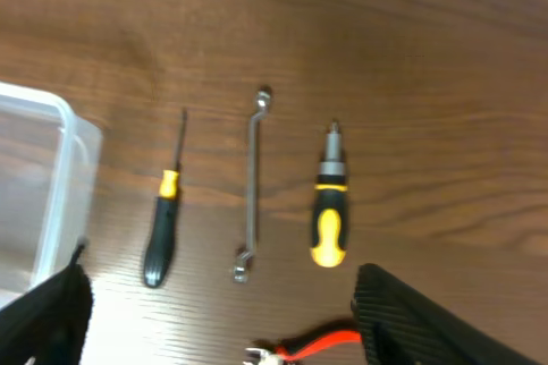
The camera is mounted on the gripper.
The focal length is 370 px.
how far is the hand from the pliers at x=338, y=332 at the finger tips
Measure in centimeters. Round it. 27
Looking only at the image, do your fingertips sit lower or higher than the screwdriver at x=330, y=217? lower
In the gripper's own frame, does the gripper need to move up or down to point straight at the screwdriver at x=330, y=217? down
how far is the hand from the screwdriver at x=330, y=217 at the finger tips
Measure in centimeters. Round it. 22
